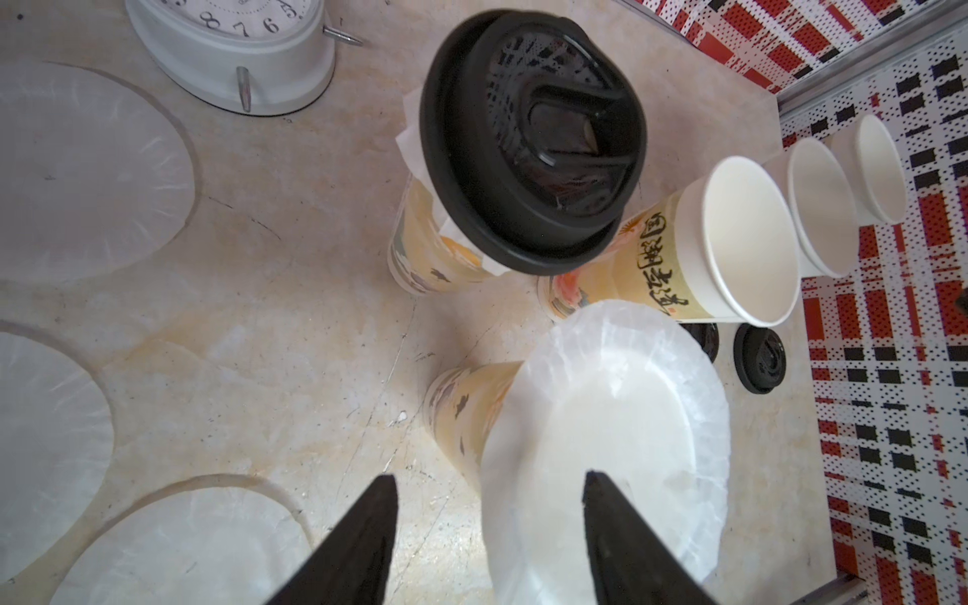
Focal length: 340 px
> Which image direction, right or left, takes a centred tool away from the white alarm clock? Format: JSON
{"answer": "right"}
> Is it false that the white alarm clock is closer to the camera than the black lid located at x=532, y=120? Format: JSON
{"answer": "yes"}
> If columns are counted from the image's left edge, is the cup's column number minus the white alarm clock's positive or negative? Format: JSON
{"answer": "positive"}
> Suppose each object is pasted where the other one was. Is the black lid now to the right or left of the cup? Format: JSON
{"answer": "right"}
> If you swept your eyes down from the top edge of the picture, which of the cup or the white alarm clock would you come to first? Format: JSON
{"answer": "the white alarm clock"}
